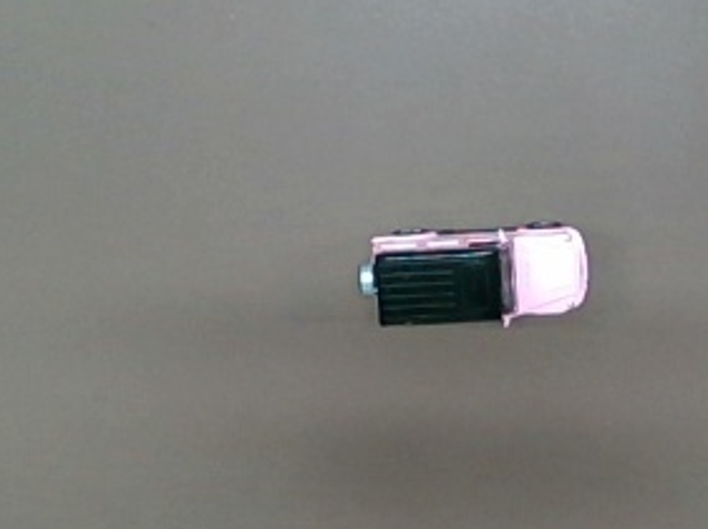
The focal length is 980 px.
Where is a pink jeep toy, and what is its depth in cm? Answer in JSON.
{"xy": [505, 275], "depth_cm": 55.2}
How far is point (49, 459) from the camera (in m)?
0.62
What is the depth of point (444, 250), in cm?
55.1
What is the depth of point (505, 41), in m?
0.57
